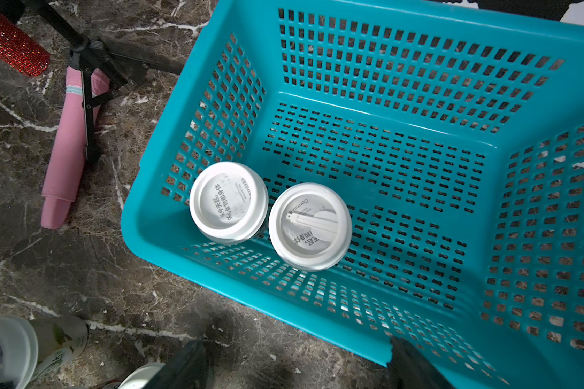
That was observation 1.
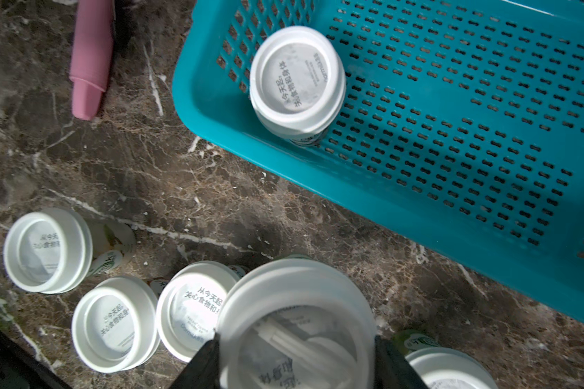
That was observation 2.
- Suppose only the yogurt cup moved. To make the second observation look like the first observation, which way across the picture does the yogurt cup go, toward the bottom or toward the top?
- toward the bottom
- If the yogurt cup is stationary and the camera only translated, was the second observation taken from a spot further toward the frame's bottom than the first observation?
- yes
